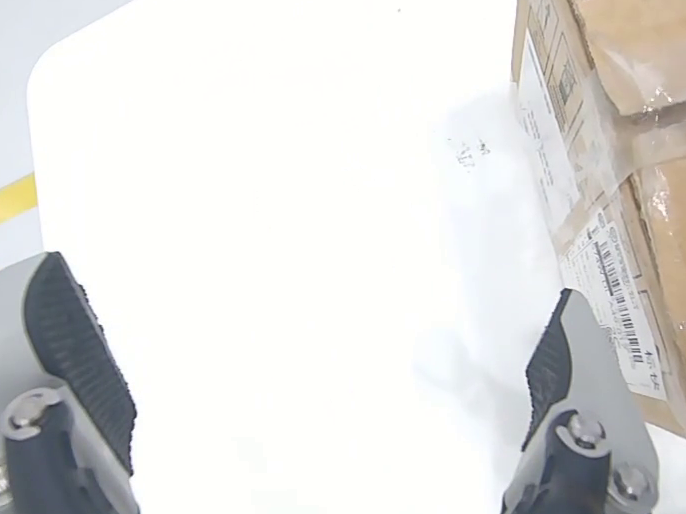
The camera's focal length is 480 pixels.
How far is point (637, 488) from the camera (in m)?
0.077
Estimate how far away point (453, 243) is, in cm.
35.3
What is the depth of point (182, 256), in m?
0.422
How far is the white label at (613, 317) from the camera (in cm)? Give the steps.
Physical size ≈ 8.1 cm
Opposite edges: (582, 233), (642, 393)
Size in pixels = sqrt((642 - 582)^2 + (393 - 233)^2) = 171 px
Depth = focal length * physical size / size in pixels = 480 * 8.1 / 171 = 22.7 cm
